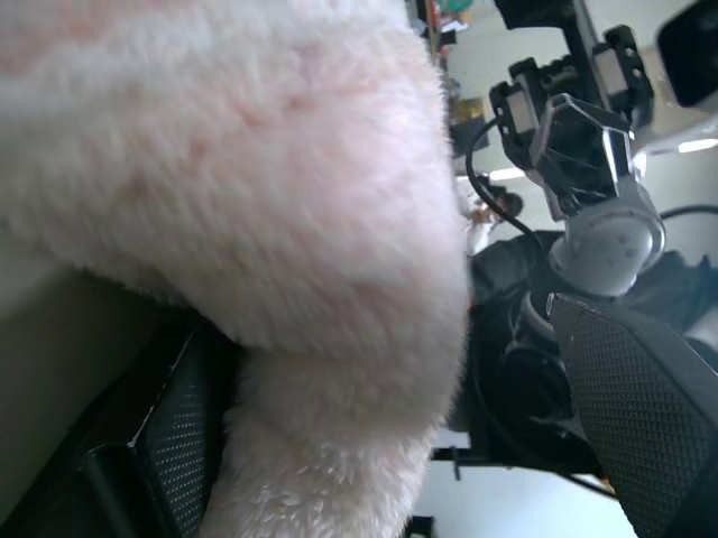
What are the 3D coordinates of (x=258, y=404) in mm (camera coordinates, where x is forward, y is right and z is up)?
(76, -17, -23)

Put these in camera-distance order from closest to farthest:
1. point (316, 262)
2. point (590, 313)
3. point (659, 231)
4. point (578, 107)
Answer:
point (316, 262) < point (590, 313) < point (578, 107) < point (659, 231)

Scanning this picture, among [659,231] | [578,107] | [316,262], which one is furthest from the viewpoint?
[659,231]

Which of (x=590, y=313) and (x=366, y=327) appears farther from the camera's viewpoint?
(x=590, y=313)

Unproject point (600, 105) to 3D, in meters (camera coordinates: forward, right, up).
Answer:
(0.183, 0.101, 0.070)

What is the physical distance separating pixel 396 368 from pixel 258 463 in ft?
0.096

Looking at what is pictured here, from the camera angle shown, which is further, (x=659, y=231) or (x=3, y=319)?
(x=659, y=231)

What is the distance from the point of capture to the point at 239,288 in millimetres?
63

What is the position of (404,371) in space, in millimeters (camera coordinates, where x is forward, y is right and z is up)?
(72, 7, -16)

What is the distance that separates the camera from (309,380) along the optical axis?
7.3 centimetres

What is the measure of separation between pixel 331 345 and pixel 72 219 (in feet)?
0.132

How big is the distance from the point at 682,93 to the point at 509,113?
0.072 m

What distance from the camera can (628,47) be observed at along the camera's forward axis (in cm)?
18.3

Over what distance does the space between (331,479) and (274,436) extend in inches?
0.49

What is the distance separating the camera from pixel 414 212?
0.209ft

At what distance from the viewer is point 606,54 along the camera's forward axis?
18.1 cm

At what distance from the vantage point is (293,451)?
7.5 cm

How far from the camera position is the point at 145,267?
0.216 feet

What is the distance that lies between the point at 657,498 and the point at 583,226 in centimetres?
22.6

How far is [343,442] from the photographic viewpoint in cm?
7.5

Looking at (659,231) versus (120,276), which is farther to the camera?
(659,231)

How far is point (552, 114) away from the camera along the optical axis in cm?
17.2

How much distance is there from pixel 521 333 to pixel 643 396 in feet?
0.944
